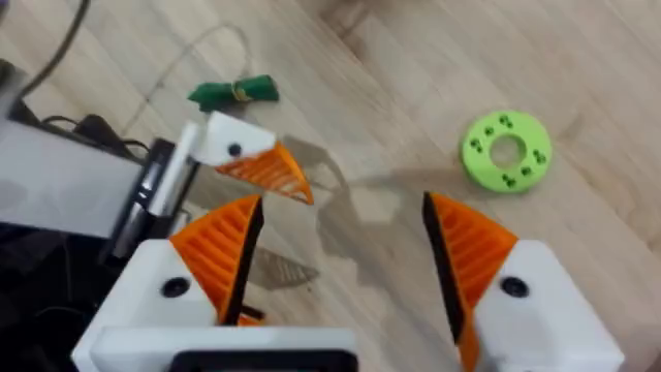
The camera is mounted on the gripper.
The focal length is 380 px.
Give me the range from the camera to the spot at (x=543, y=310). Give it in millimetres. Roughly 112 millimetres.
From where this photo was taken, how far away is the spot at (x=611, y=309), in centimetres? I'd estimate 40.5 centimetres.
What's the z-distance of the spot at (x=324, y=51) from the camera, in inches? 17.4 inches.
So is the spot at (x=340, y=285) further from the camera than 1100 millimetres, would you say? No
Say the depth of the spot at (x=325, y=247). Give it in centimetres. 44.8 centimetres.
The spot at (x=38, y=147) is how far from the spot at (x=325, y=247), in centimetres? approx 29.8 centimetres
